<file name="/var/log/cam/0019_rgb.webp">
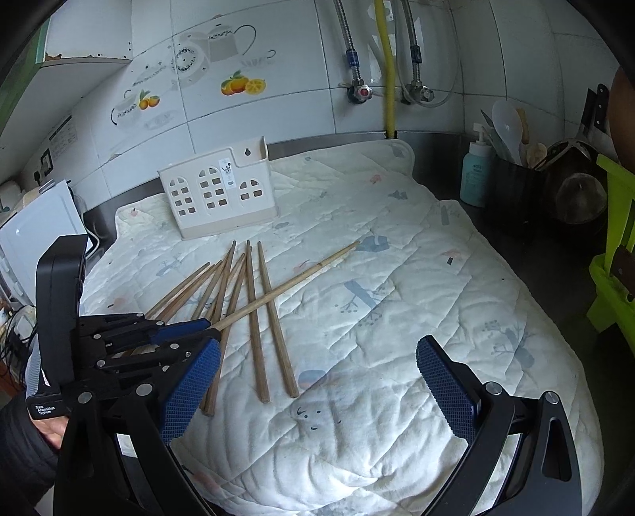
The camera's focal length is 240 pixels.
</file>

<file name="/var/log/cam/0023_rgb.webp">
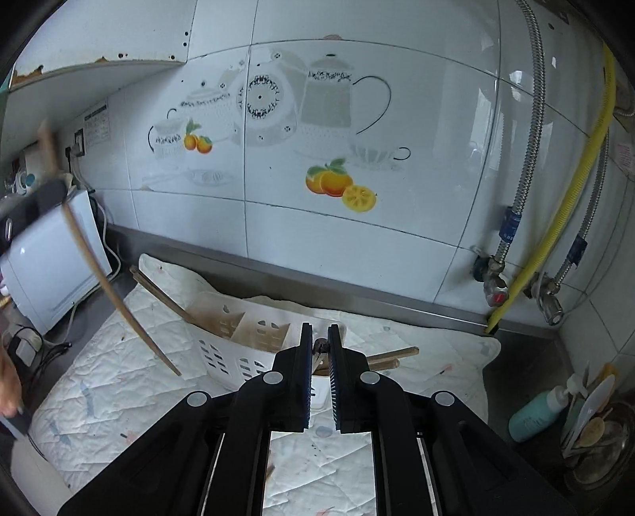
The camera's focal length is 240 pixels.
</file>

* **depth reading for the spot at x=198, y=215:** 40.9 cm
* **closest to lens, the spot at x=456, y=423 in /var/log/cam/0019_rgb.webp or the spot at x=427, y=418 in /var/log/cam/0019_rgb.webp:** the spot at x=456, y=423 in /var/log/cam/0019_rgb.webp
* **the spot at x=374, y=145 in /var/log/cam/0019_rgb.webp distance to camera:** 46.1 cm
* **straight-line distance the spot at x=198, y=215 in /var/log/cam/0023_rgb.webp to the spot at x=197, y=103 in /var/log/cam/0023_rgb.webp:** 20.7 cm
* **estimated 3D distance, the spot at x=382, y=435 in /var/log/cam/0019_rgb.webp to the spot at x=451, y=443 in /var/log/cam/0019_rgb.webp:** 4.9 cm
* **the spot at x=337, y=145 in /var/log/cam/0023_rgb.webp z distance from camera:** 28.4 cm
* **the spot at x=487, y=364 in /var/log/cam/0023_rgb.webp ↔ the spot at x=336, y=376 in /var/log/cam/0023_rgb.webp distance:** 45.2 cm
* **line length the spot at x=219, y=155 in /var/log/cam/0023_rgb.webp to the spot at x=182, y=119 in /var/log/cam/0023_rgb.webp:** 10.6 cm
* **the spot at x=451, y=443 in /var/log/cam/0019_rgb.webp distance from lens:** 11.0 cm
